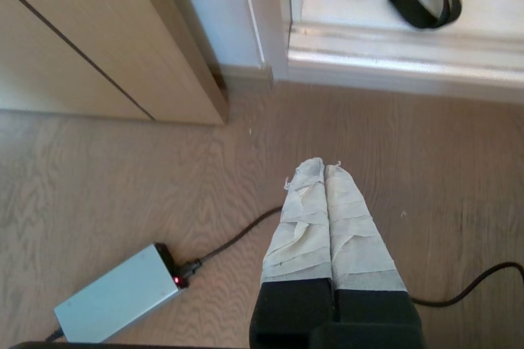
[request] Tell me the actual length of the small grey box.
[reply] Around 22.7 cm.
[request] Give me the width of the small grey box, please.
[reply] Around 10.5 cm.
